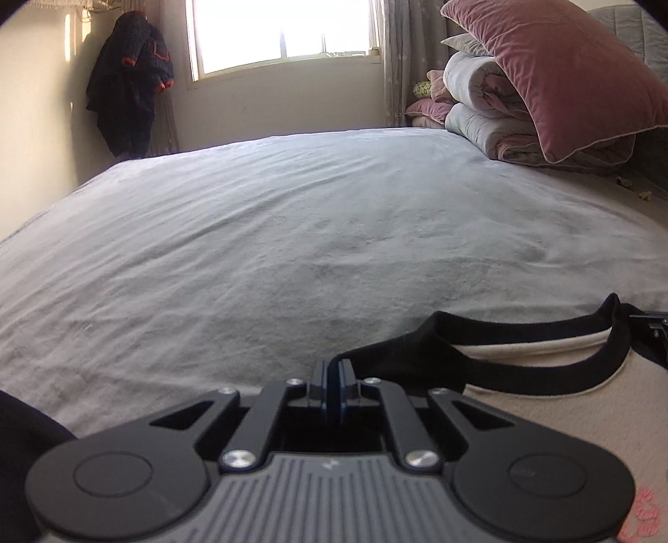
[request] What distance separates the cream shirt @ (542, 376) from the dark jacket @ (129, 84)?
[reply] Around 2.369 metres.
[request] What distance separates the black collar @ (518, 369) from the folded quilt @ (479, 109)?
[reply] Around 0.734 metres.
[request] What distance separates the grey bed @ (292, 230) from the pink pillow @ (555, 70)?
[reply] Around 0.596 metres.
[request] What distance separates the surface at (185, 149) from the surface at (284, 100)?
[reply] Around 0.848 metres.
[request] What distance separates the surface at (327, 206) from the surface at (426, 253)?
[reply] Around 0.151 metres.
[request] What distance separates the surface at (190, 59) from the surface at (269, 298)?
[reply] Around 2.473 metres.
